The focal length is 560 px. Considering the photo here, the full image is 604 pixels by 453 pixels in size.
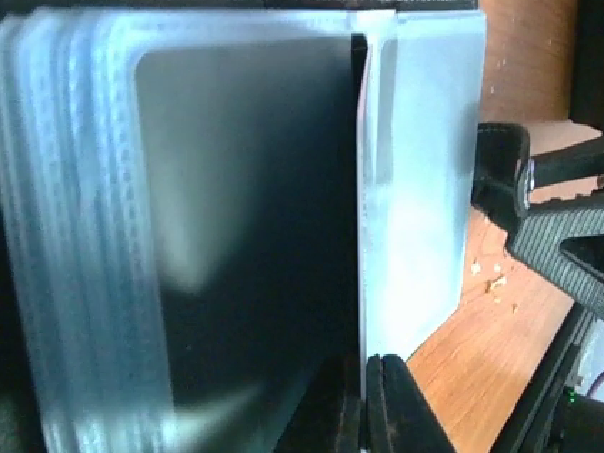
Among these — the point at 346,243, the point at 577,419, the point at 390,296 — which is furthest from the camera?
the point at 577,419

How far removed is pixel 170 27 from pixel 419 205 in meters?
0.090

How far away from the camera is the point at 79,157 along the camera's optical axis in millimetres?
58

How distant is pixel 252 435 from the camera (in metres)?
0.094

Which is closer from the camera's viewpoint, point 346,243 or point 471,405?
point 346,243

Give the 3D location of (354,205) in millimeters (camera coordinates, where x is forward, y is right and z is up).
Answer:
(111, 11, 4)

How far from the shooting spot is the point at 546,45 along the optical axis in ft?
0.820

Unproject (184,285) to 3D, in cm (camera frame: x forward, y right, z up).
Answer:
(7.4, -1.5, -0.7)

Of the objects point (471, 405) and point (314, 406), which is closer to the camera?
point (314, 406)

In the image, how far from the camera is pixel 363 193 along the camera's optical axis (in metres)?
0.110

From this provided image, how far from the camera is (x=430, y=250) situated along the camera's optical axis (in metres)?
0.153

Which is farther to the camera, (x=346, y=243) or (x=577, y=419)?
(x=577, y=419)

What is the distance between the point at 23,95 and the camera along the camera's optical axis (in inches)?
2.14

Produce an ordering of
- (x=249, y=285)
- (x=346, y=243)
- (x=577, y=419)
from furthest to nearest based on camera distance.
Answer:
(x=577, y=419)
(x=346, y=243)
(x=249, y=285)

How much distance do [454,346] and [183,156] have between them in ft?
0.576

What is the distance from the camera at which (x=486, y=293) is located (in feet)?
0.797

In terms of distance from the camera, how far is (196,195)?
73 millimetres

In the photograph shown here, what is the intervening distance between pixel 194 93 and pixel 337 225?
4.5 cm

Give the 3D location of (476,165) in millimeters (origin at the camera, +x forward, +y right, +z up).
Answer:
(173, 55, 20)

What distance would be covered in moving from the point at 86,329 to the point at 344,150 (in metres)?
0.057

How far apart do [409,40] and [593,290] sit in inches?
4.02

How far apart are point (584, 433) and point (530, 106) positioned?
30.3 centimetres

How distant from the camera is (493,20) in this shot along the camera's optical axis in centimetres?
18.4
